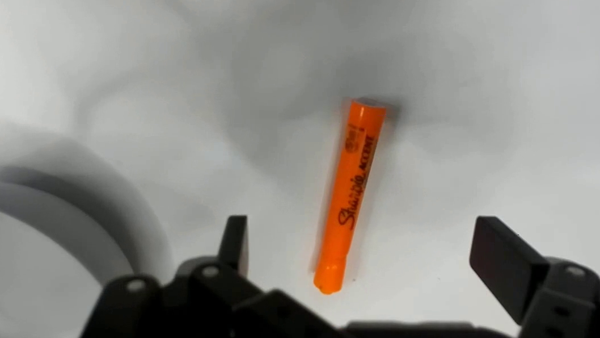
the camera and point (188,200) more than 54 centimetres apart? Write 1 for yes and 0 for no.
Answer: 0
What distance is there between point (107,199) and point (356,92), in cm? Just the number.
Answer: 16.2
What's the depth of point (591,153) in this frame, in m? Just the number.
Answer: 0.239
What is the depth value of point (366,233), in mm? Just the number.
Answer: 257
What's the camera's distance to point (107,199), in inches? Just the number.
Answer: 9.9
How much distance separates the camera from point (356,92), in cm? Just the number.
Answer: 22.9
